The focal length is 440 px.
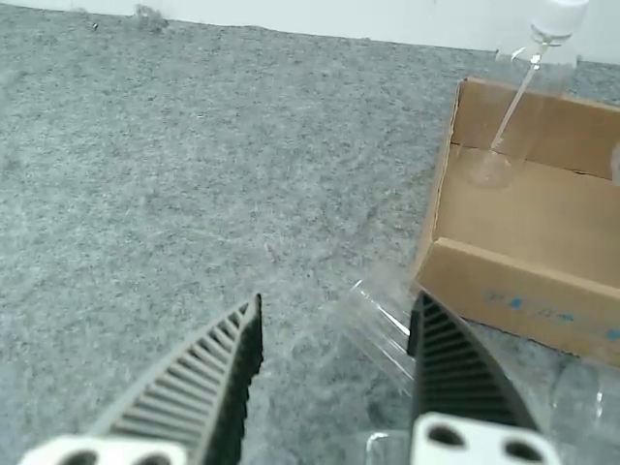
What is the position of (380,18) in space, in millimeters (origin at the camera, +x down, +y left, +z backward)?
(-239, -79, -483)

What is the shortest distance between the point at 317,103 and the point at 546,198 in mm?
207

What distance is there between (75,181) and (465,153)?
0.984 ft

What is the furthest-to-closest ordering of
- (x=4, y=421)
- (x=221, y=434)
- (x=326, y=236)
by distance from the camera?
(x=326, y=236) → (x=4, y=421) → (x=221, y=434)

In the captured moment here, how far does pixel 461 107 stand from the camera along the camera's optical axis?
0.328 metres

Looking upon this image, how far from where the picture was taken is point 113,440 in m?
0.074

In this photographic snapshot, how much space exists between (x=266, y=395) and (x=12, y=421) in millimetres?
127

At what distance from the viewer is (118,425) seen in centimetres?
7.9

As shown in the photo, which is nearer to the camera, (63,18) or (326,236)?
(326,236)

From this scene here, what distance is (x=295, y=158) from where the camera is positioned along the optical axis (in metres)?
0.354

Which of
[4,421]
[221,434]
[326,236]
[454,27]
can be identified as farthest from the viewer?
[454,27]

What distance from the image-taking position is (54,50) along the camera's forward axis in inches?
17.46

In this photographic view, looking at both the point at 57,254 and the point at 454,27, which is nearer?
the point at 57,254

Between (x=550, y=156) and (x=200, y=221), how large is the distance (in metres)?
0.275

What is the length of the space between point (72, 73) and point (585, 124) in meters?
0.446

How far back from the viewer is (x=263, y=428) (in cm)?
21.6

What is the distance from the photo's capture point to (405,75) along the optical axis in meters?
0.430

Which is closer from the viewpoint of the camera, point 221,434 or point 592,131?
point 221,434

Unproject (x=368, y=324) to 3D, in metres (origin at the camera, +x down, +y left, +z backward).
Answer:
(0.050, -0.034, -0.249)

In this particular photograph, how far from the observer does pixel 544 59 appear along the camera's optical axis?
270mm

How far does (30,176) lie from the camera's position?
0.333 meters

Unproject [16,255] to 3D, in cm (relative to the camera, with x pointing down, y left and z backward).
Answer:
(1.2, 18.9, -28.4)

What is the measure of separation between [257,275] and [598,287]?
185 mm
